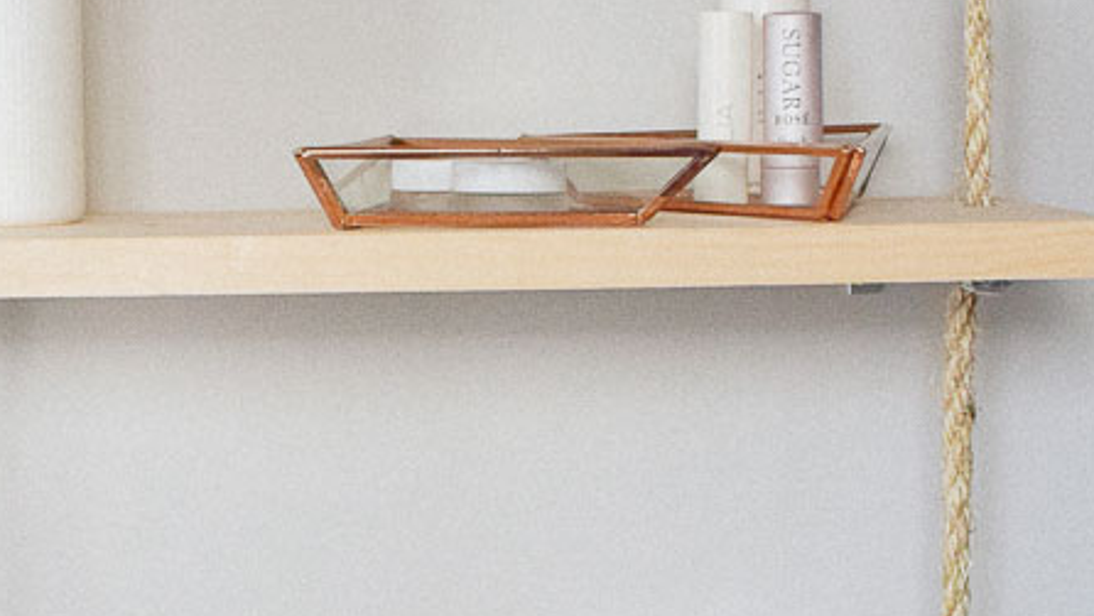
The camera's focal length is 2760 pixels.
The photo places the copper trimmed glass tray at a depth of 109.9cm.
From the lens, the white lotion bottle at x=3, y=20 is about 104.8cm away.
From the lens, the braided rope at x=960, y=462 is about 110.6cm away.
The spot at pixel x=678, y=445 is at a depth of 116.6cm.
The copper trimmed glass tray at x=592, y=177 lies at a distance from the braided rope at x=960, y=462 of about 18.7cm.
